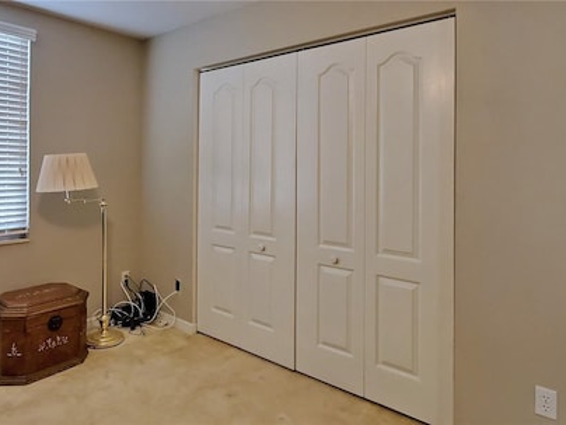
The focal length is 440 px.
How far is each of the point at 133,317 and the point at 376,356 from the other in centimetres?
194

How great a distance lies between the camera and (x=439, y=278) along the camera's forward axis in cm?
218

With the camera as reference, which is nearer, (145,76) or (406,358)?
(406,358)

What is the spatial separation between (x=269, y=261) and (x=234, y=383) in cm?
77

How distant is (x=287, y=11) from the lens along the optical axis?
2.62m

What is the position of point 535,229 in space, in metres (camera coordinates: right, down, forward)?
(1.04, 0.07, 1.93)

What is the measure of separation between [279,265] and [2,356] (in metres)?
1.71

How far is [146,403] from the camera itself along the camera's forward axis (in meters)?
2.27

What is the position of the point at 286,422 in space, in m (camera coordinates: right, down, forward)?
(0.01, 1.03, 2.17)

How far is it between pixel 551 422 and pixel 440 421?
462 mm

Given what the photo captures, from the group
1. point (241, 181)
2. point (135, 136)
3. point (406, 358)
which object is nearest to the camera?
point (406, 358)

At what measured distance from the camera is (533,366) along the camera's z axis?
1962 mm

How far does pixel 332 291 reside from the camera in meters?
2.55

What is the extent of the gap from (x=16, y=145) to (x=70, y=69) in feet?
2.23

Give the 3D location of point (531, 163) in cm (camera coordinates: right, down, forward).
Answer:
(102, -20, 192)

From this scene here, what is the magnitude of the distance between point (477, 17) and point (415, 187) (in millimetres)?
787

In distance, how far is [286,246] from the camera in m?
2.76

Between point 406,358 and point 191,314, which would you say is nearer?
point 406,358

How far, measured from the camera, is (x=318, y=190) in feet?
8.46

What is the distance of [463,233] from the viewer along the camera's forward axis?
2.10 metres

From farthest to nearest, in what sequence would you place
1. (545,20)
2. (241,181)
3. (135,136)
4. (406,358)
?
(135,136), (241,181), (406,358), (545,20)

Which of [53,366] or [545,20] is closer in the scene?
[545,20]

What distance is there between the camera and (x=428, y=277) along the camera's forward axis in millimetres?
2212
